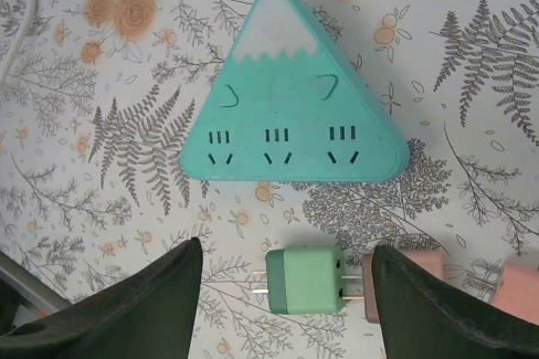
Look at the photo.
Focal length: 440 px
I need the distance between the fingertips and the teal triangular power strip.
134 mm
